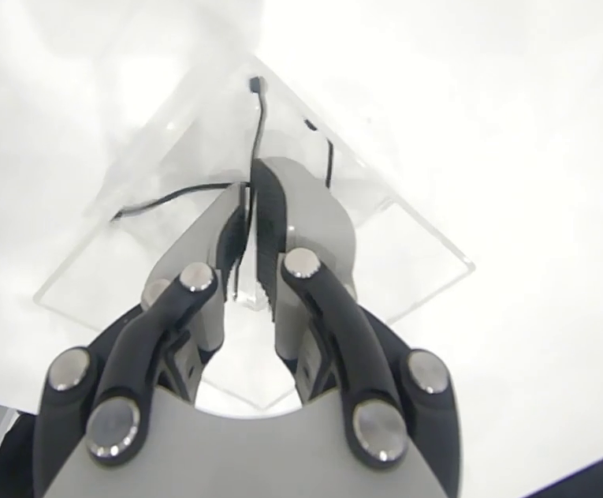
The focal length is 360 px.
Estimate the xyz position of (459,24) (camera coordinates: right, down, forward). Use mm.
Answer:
(50, -71, 107)

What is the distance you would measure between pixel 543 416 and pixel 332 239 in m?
0.257

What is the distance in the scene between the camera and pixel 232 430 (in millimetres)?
67

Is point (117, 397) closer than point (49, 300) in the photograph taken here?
Yes

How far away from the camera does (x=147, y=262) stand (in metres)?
0.148

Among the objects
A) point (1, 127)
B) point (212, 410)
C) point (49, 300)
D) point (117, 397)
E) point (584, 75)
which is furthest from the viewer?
point (212, 410)

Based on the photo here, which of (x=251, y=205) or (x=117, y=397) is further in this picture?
(x=251, y=205)

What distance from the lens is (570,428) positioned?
0.958ft

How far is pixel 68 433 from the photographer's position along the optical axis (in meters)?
0.065

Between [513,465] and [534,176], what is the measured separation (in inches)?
9.94

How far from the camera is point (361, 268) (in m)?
0.169

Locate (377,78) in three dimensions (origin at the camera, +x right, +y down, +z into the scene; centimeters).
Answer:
(2.6, -5.8, 11.3)

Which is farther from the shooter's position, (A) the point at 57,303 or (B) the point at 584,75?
(A) the point at 57,303

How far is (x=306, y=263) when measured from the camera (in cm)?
8.6

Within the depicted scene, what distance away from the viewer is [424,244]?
16.6 cm

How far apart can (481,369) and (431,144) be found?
0.153m

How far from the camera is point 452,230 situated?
0.533 feet

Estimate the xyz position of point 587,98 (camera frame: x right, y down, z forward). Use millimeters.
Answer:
(100, -55, 132)

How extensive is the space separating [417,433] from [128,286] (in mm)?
129

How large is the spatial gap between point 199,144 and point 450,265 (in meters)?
0.126

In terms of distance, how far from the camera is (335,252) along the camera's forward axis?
0.091 metres

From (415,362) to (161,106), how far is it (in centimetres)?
10.1

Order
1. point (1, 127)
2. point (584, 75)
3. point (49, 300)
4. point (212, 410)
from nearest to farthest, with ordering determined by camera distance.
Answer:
point (1, 127), point (584, 75), point (49, 300), point (212, 410)
